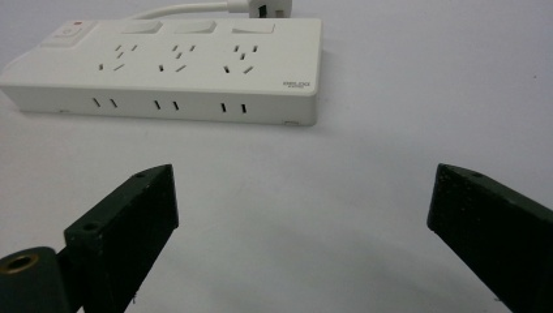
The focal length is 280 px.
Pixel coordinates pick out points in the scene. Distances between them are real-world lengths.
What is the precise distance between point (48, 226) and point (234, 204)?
0.095 meters

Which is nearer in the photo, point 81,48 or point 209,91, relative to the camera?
point 209,91

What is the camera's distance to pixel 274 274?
121mm

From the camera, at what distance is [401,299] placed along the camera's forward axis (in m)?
0.111

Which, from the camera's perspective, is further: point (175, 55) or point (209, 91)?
point (175, 55)

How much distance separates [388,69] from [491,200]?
5.94 inches

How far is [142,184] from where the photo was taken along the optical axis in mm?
77

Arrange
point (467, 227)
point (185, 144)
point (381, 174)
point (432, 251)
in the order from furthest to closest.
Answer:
point (185, 144) → point (381, 174) → point (432, 251) → point (467, 227)

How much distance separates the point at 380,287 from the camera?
114 mm

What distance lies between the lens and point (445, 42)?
21.7cm

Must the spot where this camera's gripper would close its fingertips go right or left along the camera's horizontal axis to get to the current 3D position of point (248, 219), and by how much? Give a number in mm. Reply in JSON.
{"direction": "left", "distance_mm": 22}

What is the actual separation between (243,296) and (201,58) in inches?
5.69

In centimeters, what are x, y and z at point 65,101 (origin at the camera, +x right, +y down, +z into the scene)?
(-14.0, -3.7, 18.7)

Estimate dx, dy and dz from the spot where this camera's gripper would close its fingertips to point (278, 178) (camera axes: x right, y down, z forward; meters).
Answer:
(-0.008, 0.005, 0.039)

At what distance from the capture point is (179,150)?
0.554 feet

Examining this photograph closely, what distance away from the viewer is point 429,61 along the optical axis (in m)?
0.203

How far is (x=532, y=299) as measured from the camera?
6.4cm

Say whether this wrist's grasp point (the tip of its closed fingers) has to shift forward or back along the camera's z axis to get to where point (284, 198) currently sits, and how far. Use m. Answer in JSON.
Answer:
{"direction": "forward", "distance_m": 0.031}

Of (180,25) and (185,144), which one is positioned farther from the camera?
(180,25)

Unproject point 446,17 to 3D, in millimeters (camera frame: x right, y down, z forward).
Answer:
(145, -118, 239)

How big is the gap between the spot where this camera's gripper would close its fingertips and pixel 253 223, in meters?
0.040

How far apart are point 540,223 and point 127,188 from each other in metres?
0.098

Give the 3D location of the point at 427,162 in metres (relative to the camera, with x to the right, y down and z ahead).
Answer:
(0.080, 0.003, 0.150)

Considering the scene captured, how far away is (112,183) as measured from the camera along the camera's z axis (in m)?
0.157

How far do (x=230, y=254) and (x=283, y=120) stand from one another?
0.084 metres

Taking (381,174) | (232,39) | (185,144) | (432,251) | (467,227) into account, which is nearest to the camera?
(467,227)

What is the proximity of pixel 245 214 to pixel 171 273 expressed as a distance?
0.136 feet
